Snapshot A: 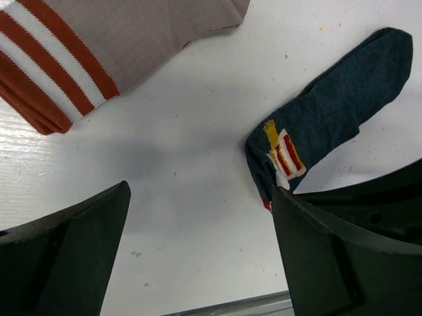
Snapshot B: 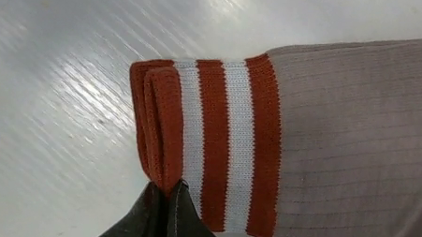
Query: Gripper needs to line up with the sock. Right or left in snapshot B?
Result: right
